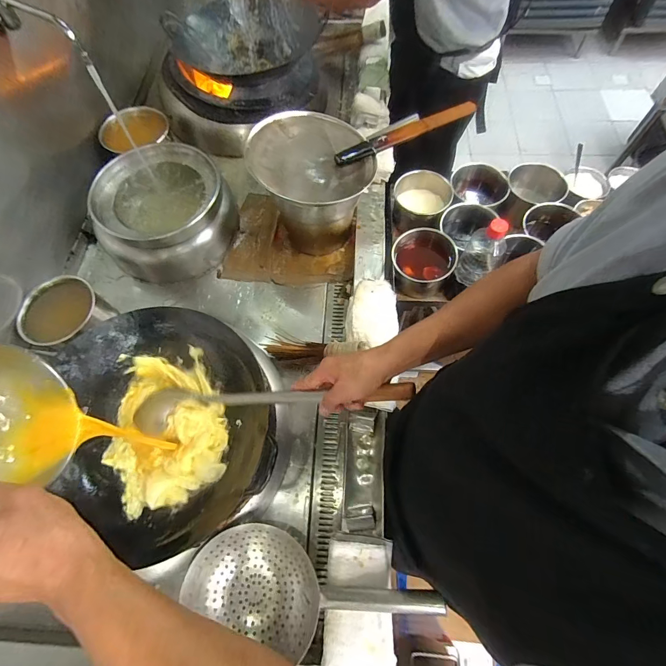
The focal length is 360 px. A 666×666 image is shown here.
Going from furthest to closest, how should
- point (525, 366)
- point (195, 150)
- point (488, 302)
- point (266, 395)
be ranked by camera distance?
point (195, 150)
point (266, 395)
point (488, 302)
point (525, 366)

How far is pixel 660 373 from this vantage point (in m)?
0.19

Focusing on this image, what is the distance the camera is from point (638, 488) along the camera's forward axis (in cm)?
18.8

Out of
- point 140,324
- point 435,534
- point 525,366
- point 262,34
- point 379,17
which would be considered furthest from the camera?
point 379,17

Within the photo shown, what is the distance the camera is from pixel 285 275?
101.5cm

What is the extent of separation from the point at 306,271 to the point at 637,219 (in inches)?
32.56

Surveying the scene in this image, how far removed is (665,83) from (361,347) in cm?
195.1

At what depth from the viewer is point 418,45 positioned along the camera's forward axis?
1.15 m

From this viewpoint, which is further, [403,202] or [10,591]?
[403,202]

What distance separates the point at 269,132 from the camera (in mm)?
877

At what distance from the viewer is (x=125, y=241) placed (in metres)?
0.90

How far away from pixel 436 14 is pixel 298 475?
121.7cm

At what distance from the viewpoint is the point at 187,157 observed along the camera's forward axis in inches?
40.21

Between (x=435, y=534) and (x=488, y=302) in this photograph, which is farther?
(x=488, y=302)

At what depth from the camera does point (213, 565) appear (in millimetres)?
682

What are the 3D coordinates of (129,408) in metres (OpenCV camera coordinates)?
(-0.429, 0.160, 0.755)

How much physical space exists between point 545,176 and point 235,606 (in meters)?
1.32

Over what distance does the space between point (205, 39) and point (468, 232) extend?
3.619 ft

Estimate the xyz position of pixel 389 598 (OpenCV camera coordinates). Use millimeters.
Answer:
(97, 456, 614)

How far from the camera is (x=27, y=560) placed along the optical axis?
0.29 m

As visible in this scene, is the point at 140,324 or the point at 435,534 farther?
the point at 140,324

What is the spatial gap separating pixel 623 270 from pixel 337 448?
2.332 feet

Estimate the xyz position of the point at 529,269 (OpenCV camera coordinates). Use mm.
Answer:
(268, -87, 488)
